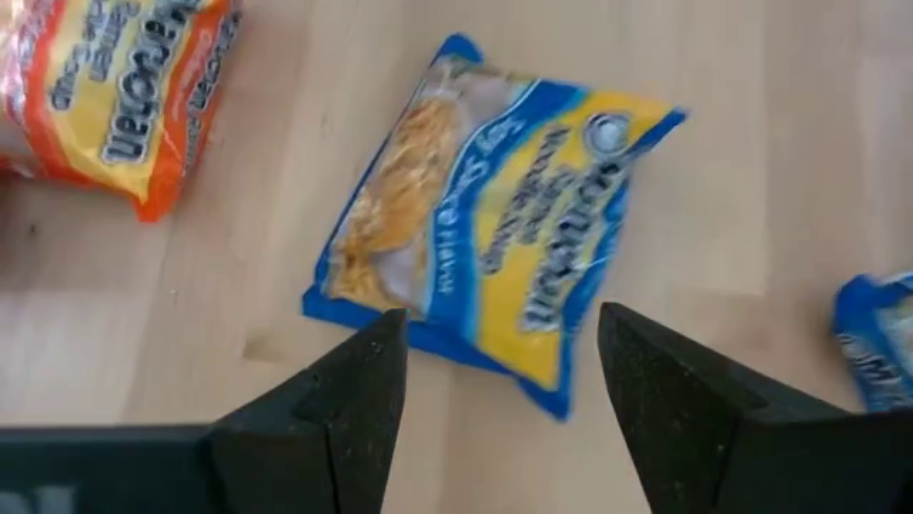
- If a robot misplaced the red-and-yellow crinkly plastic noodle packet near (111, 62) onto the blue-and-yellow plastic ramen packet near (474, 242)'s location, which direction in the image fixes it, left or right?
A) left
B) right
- A)
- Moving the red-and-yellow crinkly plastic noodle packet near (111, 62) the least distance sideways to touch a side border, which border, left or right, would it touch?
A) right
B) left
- B)
